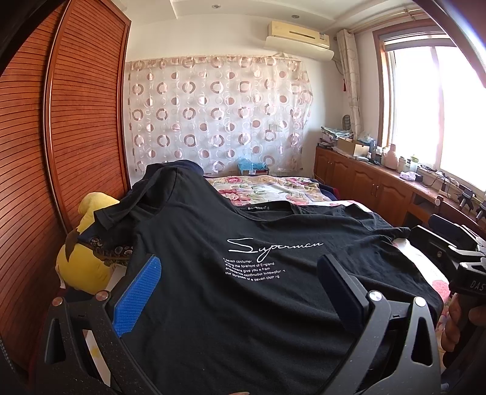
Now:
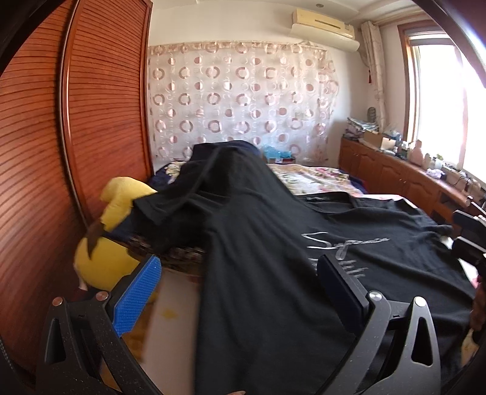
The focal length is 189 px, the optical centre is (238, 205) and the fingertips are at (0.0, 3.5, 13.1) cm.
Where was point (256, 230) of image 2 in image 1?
[178, 235]
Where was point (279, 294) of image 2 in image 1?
[186, 286]
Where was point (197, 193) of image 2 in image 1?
[139, 205]
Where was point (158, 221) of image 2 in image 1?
[108, 227]
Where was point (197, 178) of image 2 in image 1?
[140, 194]
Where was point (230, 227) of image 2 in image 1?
[154, 231]
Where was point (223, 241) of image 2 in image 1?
[145, 241]
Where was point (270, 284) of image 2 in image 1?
[179, 277]
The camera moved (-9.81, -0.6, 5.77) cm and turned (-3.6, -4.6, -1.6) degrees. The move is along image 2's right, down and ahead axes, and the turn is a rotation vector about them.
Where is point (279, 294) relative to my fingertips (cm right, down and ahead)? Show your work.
Same point in image 1: (186, 286)
Lens distortion: too large to triangulate
Depth ≈ 18.7 cm
Right of the camera ≈ 4.5 cm
Down from the camera ≈ 9.8 cm
From the fingertips = (right, down, depth) - fingertips = (4.5, 9.8, 18.7) - (0.0, 3.5, 13.1) = (4.5, 6.3, 5.6) cm
Would the fingertips close on that exact spot? no
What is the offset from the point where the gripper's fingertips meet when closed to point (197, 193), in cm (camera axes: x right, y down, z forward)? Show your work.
Same point in image 1: (139, 205)
Lens distortion: too large to triangulate
Depth ≈ 27.5 cm
Right of the camera = (x - centre x) · depth / focal length = (197 - 238) · 27.5 / 189 = -6.0 cm
Down from the camera = (y - centre y) · depth / focal length = (193 - 205) · 27.5 / 189 = -1.7 cm
From the fingertips = (right, down, depth) - fingertips = (-6.0, -1.7, 27.5) - (0.0, 3.5, 13.1) = (-6.0, -5.2, 14.4) cm
Would the fingertips close on that exact spot? no
